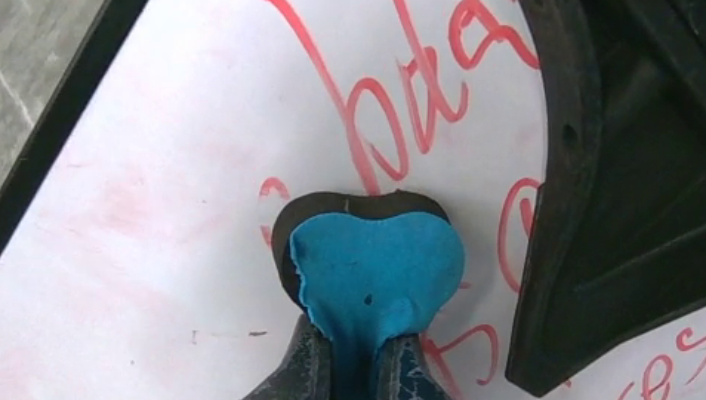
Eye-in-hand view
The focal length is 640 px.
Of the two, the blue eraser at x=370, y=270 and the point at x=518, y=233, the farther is the point at x=518, y=233.
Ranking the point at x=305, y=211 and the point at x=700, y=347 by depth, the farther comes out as the point at x=700, y=347.
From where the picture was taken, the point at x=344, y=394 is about 9.4 cm away.
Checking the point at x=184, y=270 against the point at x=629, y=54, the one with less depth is the point at x=629, y=54.
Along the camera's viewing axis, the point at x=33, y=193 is 13.4 cm out.
